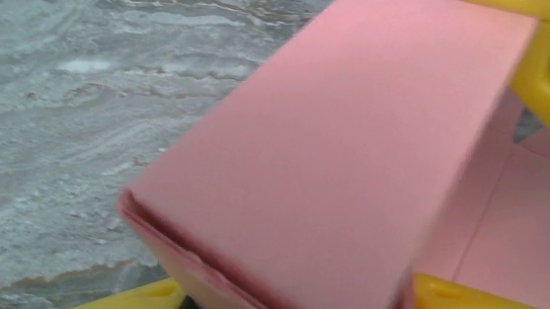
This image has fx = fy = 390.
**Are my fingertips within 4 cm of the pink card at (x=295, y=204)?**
No.

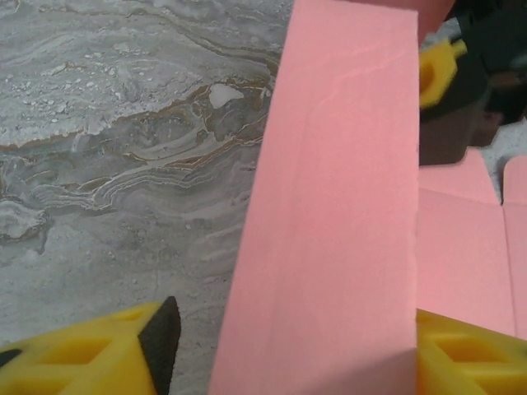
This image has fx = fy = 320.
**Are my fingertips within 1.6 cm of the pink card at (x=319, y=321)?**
No.

